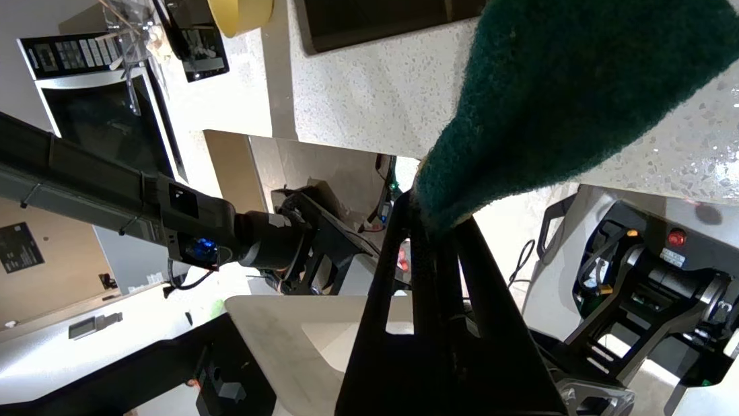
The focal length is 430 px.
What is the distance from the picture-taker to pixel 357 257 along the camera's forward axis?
0.572 m

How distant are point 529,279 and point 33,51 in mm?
1409

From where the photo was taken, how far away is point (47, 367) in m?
2.841

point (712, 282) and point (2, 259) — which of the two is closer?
point (712, 282)

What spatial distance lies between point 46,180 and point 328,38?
0.321m

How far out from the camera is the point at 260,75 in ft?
2.106

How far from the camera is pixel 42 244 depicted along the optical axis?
9.655ft

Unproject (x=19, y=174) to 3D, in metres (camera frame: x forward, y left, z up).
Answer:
(0.413, 0.322, 0.031)

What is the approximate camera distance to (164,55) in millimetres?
1068

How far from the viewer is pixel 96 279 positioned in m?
3.205

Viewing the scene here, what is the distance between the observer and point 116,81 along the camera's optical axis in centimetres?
122.1

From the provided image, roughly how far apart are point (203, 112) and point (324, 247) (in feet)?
1.820

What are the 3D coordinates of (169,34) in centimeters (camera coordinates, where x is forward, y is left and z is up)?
(95.0, 42.4, 36.7)

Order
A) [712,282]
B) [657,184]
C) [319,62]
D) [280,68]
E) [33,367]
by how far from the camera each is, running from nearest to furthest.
1. [657,184]
2. [319,62]
3. [280,68]
4. [712,282]
5. [33,367]

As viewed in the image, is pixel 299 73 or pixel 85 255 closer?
pixel 299 73

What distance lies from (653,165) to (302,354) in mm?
251

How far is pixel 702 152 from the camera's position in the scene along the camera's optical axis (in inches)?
7.48

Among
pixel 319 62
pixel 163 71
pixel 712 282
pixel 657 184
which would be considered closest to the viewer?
pixel 657 184

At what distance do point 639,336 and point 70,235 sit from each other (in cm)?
338.0

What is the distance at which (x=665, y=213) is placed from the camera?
31.25 inches

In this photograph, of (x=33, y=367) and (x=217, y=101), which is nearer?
(x=217, y=101)

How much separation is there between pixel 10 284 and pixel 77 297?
393 mm

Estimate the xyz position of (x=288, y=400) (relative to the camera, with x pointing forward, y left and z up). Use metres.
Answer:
(0.263, 0.049, -0.117)
